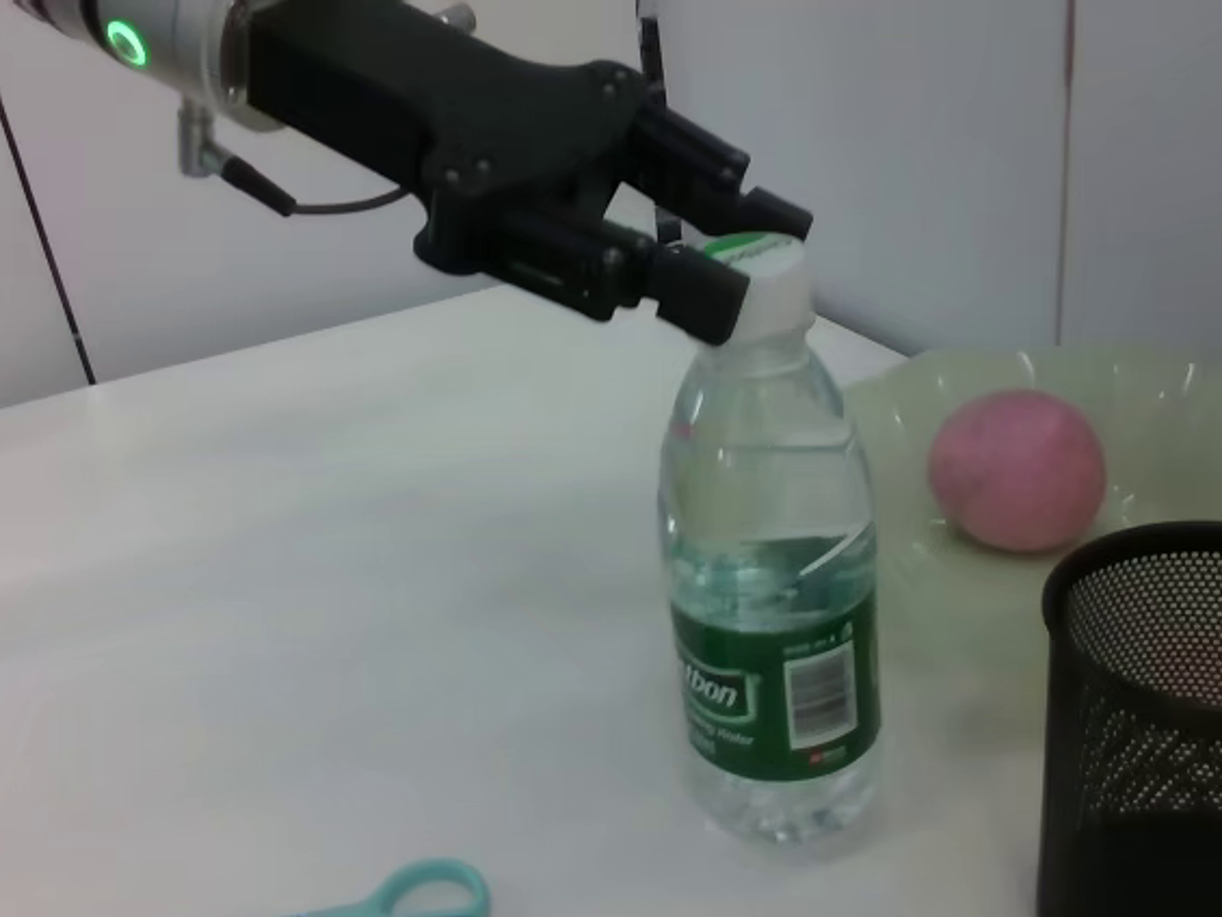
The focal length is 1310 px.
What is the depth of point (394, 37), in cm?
35.5
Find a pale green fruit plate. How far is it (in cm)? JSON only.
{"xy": [1121, 412], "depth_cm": 54.7}
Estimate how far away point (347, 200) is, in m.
0.868
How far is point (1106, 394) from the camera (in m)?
0.551
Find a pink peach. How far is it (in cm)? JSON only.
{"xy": [1019, 474], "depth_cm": 49.9}
